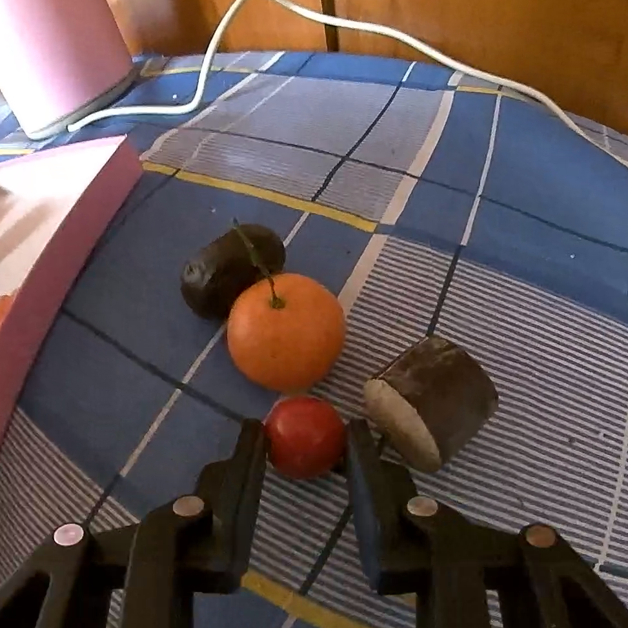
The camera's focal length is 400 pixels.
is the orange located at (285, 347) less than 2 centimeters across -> no
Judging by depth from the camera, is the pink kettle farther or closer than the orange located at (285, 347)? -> farther
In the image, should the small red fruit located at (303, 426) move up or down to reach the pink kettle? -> up
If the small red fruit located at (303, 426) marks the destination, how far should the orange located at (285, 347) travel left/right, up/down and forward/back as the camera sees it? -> 0.6 centimeters right / 2.2 centimeters down / 1.0 centimeters back
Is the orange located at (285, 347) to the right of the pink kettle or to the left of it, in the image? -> right
